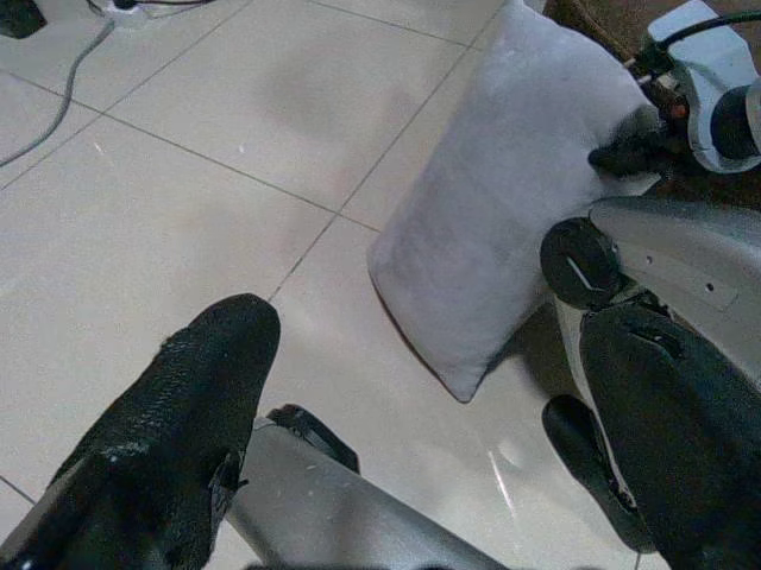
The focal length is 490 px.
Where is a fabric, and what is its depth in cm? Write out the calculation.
Pixel: (456, 273)
Edge pixels: (428, 364), (602, 49)
Span in the image = √((602 - 428)² + (364 - 49)²) = 360 px
Physical span ≈ 41.5 cm
Depth = focal length · physical span / span in the image = 490 · 41.5 / 360 = 56.5 cm
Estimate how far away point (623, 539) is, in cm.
57.8
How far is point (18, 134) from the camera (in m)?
0.927
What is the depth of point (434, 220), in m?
0.560
